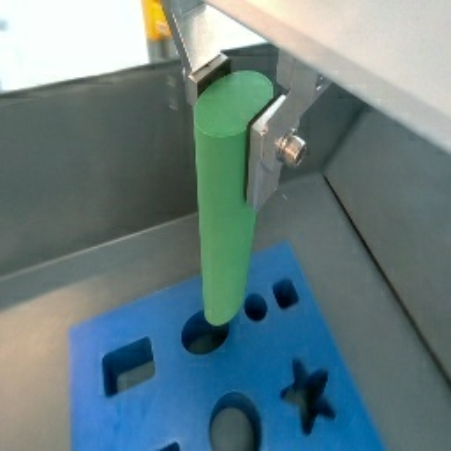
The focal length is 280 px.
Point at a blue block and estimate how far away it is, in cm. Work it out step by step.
Location: (277, 362)
Endpoints: (71, 347), (335, 347)
Apparent span = 335 - 71 = 264 px
Real span ≈ 23.6 cm
Distance = focal length · real span / apparent span = 280 · 23.6 / 264 = 25.0 cm
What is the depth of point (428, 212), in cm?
31.1
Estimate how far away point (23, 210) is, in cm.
29.6
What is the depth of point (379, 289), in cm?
33.4
